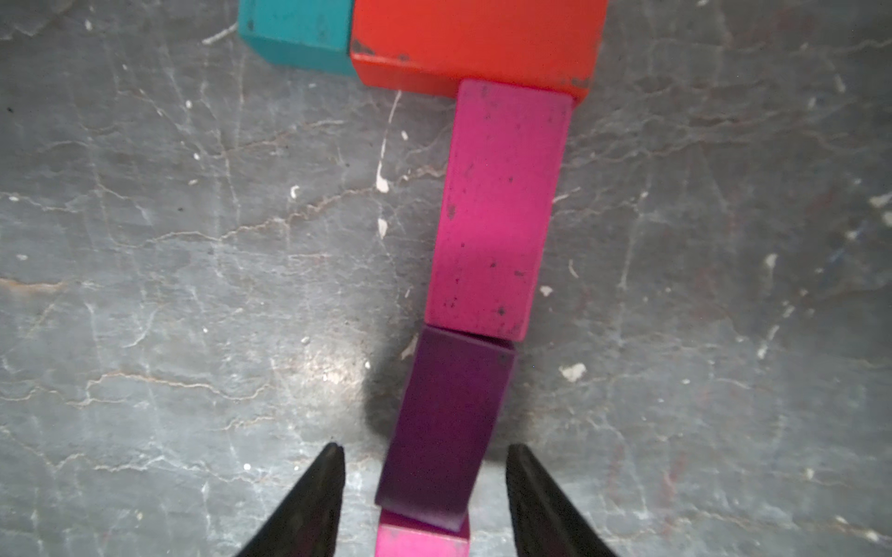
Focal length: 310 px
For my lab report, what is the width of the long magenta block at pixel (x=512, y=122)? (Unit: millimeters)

28 millimetres

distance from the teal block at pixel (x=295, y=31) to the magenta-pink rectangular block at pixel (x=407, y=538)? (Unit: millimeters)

139 millimetres

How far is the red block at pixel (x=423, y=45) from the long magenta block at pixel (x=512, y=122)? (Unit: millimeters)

28 millimetres

